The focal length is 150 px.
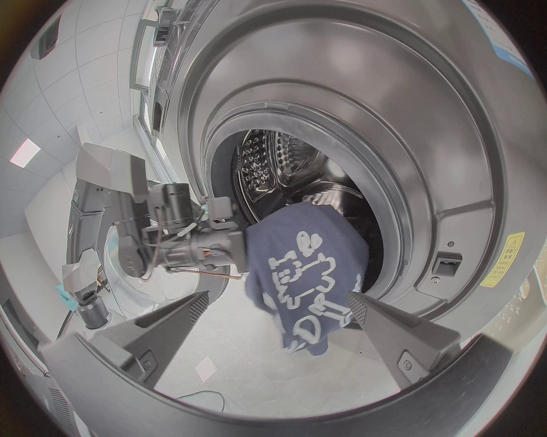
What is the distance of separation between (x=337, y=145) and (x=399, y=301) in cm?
17.6

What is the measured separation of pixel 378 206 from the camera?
0.09 m

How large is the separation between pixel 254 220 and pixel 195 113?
0.25 m

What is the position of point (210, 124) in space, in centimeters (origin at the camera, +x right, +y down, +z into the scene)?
(-7.9, -11.5, 15.5)

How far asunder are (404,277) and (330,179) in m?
0.35

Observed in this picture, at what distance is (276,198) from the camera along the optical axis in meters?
0.52

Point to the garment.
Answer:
(307, 268)

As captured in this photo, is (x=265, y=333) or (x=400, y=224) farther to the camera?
(x=265, y=333)

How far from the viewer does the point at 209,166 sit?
0.20 metres

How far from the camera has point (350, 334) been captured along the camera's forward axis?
240mm

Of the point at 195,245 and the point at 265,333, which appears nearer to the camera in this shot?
the point at 195,245

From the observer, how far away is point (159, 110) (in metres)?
0.20

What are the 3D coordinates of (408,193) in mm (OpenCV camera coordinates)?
(85, -16, 73)

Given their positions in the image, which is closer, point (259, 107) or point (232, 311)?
point (259, 107)

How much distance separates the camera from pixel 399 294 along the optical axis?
11.5 cm

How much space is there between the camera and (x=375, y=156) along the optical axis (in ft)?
0.25

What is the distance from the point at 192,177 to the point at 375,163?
321 mm

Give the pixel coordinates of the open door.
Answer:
[114,268]

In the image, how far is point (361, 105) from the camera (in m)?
0.06
